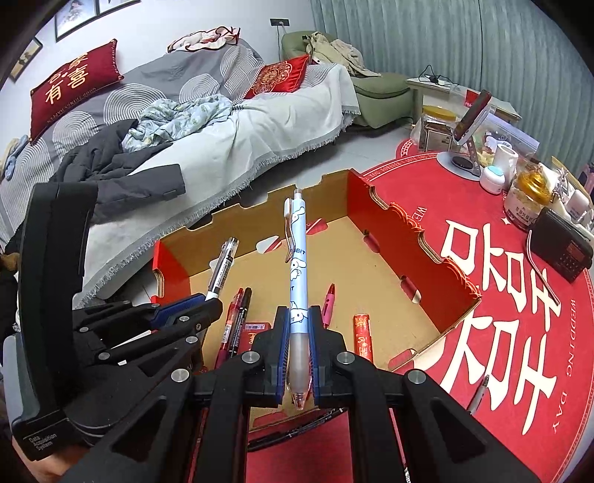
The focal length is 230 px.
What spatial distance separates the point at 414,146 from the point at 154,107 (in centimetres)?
115.3

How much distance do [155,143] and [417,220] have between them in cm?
99.8

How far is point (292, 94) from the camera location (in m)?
1.02

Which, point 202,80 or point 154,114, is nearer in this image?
point 154,114

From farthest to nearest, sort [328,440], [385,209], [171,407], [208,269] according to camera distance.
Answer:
[208,269] → [385,209] → [328,440] → [171,407]

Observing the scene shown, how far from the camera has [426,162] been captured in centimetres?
47.0

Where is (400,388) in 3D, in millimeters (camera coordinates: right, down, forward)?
(35, 47, 65)

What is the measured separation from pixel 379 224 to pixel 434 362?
0.609ft

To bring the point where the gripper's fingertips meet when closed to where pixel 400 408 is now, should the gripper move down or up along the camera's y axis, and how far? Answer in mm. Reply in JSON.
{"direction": "down", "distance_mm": 17}

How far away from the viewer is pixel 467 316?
22.7 cm

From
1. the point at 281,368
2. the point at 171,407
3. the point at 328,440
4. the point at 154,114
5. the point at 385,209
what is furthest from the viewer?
the point at 154,114

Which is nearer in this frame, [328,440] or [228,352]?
[328,440]

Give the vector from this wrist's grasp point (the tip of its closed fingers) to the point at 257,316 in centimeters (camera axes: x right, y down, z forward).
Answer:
(-5.2, 4.1, 14.3)

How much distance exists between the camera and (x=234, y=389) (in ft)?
0.20

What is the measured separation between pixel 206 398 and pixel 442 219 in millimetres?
410

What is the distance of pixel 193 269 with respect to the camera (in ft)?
1.05

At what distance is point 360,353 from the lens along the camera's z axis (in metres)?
0.22

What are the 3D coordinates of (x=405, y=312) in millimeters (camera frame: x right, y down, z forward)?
(128, 70, 247)

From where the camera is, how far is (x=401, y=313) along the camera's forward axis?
0.814 feet

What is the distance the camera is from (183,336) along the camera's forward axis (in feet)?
0.39

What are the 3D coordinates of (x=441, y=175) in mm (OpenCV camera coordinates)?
(325, -181, 430)

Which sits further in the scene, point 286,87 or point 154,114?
point 286,87

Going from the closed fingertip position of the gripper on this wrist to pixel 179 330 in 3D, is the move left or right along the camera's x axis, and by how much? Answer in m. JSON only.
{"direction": "left", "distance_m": 0.072}

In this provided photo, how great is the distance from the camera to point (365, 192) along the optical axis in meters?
0.29

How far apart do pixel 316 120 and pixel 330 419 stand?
128.4 centimetres

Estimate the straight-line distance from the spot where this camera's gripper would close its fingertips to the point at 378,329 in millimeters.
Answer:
150

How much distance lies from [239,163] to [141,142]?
46.7 centimetres
